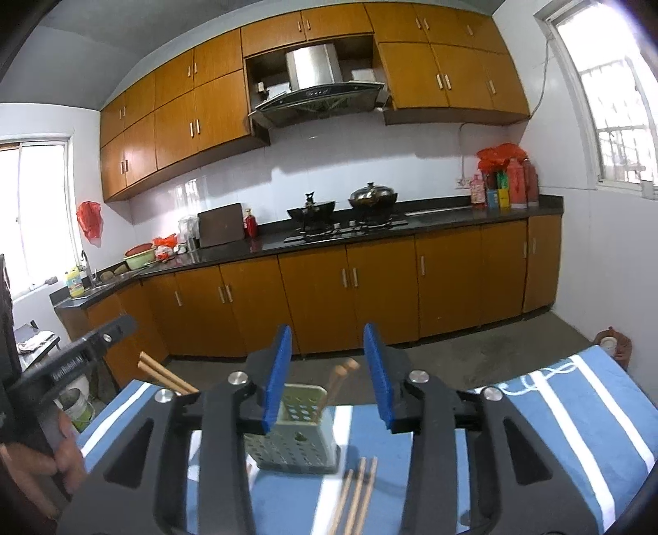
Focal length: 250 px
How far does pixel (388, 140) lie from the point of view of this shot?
1.69 m
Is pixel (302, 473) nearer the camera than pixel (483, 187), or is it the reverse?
pixel (302, 473)
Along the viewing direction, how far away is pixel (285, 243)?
1.46 m
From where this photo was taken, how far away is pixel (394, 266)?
1.37 m
